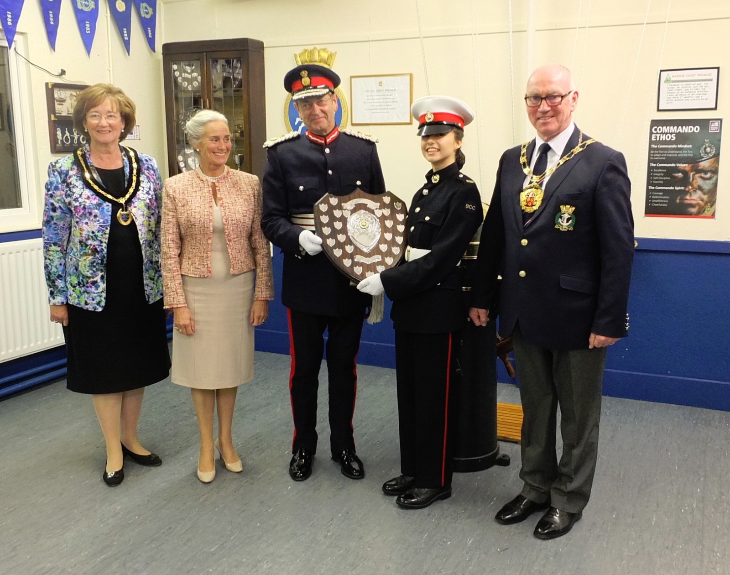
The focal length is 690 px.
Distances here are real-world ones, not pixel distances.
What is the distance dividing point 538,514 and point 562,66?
5.13 feet

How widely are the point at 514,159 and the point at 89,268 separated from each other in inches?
64.3

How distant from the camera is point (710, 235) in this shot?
3.62m

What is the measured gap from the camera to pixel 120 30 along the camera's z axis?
14.4ft

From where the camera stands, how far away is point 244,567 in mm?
2203

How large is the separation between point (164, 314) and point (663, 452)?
90.4 inches

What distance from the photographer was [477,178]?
403 centimetres

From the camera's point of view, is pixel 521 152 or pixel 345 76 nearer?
pixel 521 152

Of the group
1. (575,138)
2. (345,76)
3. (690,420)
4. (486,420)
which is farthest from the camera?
(345,76)

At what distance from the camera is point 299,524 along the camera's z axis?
97.2 inches

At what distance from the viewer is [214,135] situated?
2578 millimetres

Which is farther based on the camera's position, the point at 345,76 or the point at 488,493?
the point at 345,76

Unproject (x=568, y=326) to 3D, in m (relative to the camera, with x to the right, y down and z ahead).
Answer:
(0.65, 0.13, 2.22)

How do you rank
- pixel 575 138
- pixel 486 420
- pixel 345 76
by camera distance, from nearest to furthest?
pixel 575 138, pixel 486 420, pixel 345 76

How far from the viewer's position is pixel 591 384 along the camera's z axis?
229 centimetres

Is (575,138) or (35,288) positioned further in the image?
(35,288)

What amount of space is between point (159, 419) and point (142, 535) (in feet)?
3.66

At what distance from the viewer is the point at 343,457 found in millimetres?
2873

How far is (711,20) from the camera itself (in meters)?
3.43

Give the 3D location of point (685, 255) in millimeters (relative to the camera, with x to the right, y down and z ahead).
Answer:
(1699, -168, 3662)

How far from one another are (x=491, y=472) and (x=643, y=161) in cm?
189

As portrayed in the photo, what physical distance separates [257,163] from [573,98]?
8.73 feet

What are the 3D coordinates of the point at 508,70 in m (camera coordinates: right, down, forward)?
(0.81, -1.22, 3.88)
